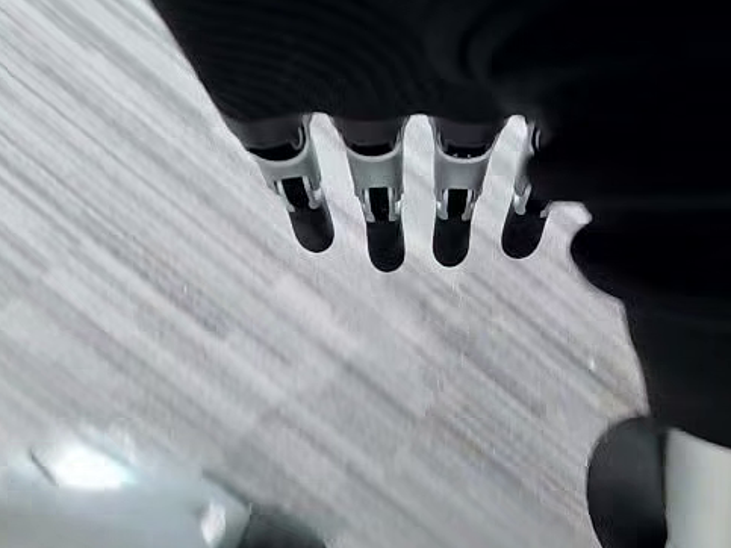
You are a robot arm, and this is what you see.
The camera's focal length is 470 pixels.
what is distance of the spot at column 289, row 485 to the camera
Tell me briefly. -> Its depth is about 53cm.
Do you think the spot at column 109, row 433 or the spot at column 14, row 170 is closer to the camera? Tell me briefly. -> That's the spot at column 109, row 433.
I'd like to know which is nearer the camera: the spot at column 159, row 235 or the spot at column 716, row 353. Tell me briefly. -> The spot at column 716, row 353 sits closer.
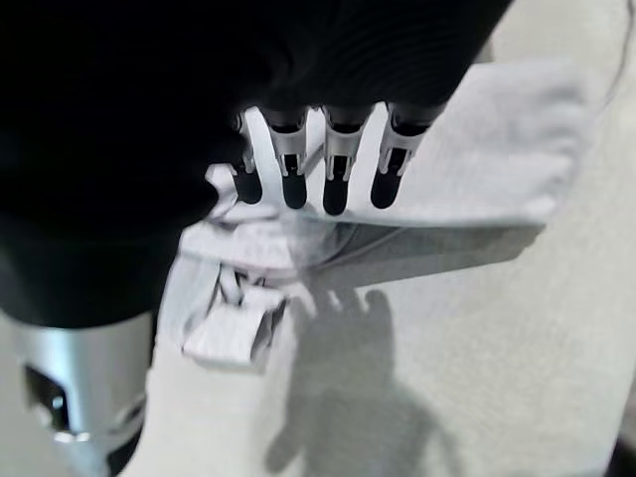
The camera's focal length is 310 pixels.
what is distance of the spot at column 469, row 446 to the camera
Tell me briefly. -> Its depth is about 20cm.
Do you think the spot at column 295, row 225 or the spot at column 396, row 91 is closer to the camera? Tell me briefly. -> That's the spot at column 396, row 91.
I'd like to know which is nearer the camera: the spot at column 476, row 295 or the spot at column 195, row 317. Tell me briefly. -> The spot at column 476, row 295 sits closer.
